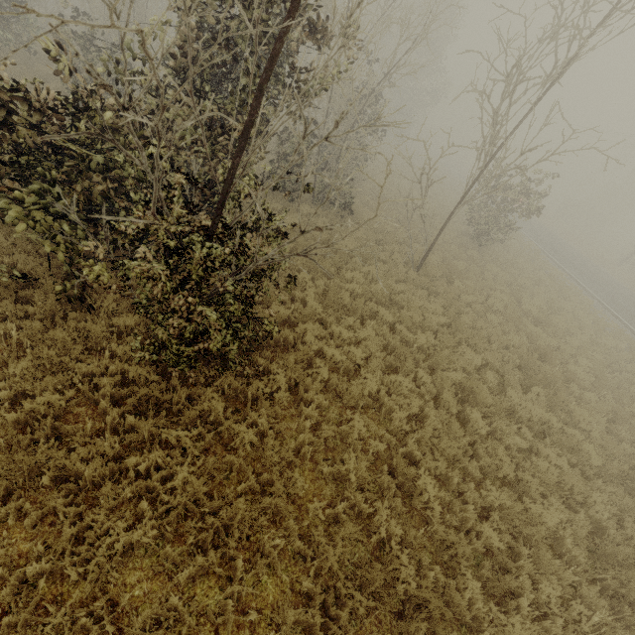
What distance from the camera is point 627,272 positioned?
102ft

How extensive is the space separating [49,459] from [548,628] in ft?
24.3

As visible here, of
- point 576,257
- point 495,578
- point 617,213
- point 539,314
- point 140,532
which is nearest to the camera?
point 140,532

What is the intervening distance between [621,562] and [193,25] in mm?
11736

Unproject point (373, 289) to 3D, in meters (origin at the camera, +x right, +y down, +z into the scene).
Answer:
(1.79, -0.90, 10.12)

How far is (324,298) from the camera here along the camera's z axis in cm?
879

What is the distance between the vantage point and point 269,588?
13.1 feet

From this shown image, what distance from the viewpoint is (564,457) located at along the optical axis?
23.9 ft

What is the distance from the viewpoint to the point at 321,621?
3795 millimetres

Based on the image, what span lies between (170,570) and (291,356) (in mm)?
3651

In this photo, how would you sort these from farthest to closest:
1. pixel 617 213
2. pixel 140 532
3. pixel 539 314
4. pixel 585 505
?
pixel 617 213 → pixel 539 314 → pixel 585 505 → pixel 140 532

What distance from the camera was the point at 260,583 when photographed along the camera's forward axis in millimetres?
4062

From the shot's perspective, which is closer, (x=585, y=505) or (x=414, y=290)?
(x=585, y=505)

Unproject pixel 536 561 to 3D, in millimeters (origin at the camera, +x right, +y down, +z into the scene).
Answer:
(3698, 4118, 5367)

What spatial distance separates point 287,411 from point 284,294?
358 cm

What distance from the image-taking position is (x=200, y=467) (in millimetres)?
4539

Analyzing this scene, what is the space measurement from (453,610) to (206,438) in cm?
420

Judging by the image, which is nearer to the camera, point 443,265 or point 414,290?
point 414,290

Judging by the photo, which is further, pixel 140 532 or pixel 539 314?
pixel 539 314

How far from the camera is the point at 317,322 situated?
26.5ft

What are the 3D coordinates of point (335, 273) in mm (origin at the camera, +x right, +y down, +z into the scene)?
(589, -1418, 10195)

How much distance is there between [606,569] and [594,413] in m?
4.70
